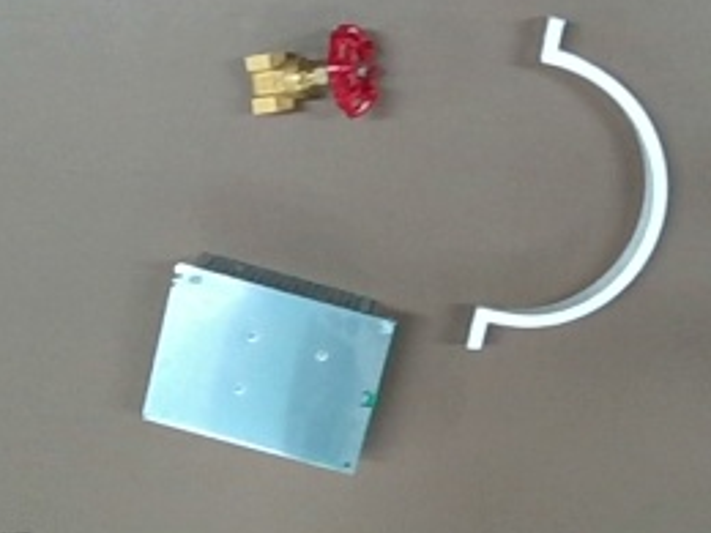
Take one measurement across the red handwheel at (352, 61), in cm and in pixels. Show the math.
True span: about 5.1 cm
Edge pixels: (352, 23), (352, 116)
Span in the image = 116 - 23 = 93 px
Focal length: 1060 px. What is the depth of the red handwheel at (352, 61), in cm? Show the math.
Depth = focal length * true span / span in the image = 1060 * 5.1 / 93 = 58.1 cm
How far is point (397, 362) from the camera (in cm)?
65.0
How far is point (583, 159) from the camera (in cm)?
62.5
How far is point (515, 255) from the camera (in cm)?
63.6
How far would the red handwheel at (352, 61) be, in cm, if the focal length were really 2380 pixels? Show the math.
Depth = focal length * true span / span in the image = 2380 * 5.1 / 93 = 130.5 cm
